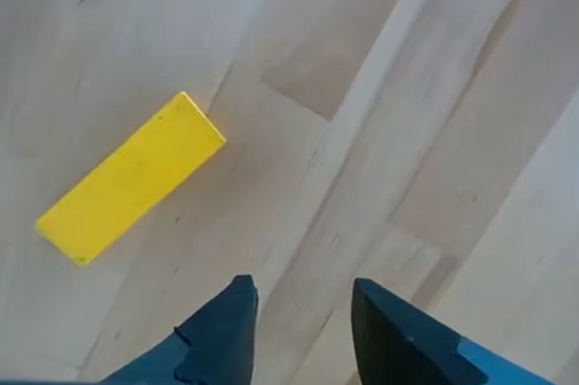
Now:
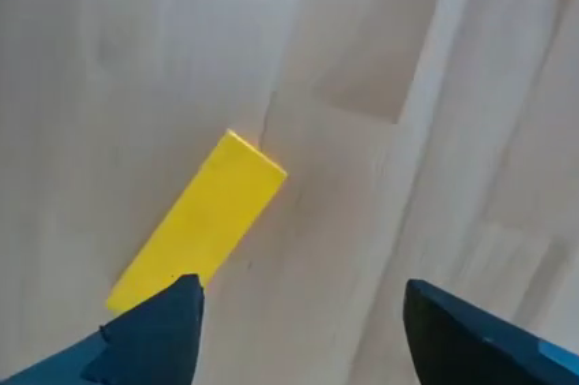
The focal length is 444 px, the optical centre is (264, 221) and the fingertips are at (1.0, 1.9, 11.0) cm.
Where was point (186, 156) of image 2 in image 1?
[138, 106]
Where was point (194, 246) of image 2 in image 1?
[128, 189]
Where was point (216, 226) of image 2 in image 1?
[152, 174]
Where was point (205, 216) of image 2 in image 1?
[144, 163]
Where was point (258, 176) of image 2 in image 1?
[199, 138]
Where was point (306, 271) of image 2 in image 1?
[226, 234]
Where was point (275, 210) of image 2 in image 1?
[209, 173]
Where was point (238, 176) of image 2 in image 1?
[181, 134]
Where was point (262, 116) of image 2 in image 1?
[217, 87]
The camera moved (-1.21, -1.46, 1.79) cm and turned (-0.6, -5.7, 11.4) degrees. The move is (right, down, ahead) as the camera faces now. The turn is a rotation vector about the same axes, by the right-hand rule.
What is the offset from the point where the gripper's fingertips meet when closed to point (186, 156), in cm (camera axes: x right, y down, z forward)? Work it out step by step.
In image 1: (138, 106)
Lens distortion: small
With the camera's turn undone = (138, 106) rotated by (0.6, 5.7, -11.4) degrees = (164, 126)
Disparity in y = 126 - 156 = -30 px
Pixels from centre = 126 - 221 = -95 px
Depth = (focal length × move down - pixels from centre × move ahead) / disparity = (444 × (-1.46) - (-95) × 1.79) / (-30) = (-648.24 - (-170.05)) / (-30) = -478.19 / (-30) = 15.9 cm
Right of the camera = (x - centre x) × depth / focal length = (186 - 264) × 15.9 / 444 = -2.8 cm
Down from the camera = (y - centre y) × depth / focal length = (156 - 221) × 15.9 / 444 = -2.3 cm
Offset = (right, down, depth) - fingertips = (-2.8, -2.3, 15.9) - (1.0, 1.9, 11.0) = (-3.8, -4.2, 4.9) cm
Is that point where the fingertips would close? no
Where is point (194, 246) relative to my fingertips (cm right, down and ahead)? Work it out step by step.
In image 1: (128, 189)
Lens distortion: small
With the camera's turn undone = (128, 189) rotated by (0.6, 5.7, -11.4) degrees = (171, 208)
Disparity in y = 208 - 246 = -38 px
Pixels from centre = 208 - 221 = -13 px
Depth = (focal length × move down - pixels from centre × move ahead) / disparity = (444 × (-1.46) - (-13) × 1.79) / (-38) = (-648.24 - (-23.27)) / (-38) = -624.97 / (-38) = 16.4 cm
Right of the camera = (x - centre x) × depth / focal length = (194 - 264) × 16.4 / 444 = -2.6 cm
Down from the camera = (y - centre y) × depth / focal length = (246 - 221) × 16.4 / 444 = 0.9 cm
Offset = (right, down, depth) - fingertips = (-2.6, 0.9, 16.4) - (1.0, 1.9, 11.0) = (-3.6, -1.0, 5.4) cm
Is that point where the fingertips would close? no
